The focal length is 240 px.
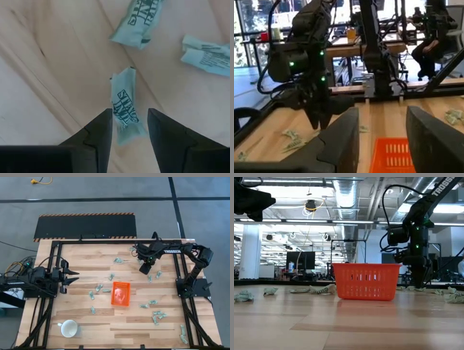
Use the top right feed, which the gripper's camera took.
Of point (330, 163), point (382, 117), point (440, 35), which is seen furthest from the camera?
point (440, 35)

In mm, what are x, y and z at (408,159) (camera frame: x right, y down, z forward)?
(108, 131, 428)

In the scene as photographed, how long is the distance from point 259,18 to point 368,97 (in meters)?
4.46

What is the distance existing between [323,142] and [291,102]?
443 millimetres

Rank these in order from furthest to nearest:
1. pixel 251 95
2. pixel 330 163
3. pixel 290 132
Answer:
pixel 251 95, pixel 290 132, pixel 330 163

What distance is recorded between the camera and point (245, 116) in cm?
72.3

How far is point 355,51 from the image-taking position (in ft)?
6.60

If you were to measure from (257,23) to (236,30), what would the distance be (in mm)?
448

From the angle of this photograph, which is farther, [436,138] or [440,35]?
[440,35]

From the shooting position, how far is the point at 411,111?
0.10m

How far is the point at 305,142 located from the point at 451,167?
0.53 m

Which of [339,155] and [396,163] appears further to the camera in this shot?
[396,163]

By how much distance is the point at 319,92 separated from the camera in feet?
1.74

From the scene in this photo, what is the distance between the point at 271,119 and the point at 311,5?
364mm

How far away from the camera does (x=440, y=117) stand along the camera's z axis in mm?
615

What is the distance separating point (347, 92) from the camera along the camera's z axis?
0.87 m

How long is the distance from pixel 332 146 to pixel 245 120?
738mm

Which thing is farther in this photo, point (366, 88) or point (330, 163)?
point (366, 88)

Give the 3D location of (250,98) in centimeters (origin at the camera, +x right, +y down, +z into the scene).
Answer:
(-152.9, 18.7, 382.4)

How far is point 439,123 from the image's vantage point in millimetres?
84

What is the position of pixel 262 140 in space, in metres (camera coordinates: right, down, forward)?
(-0.209, 0.131, 0.597)

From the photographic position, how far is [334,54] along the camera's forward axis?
204.9cm

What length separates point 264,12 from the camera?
459.9 cm
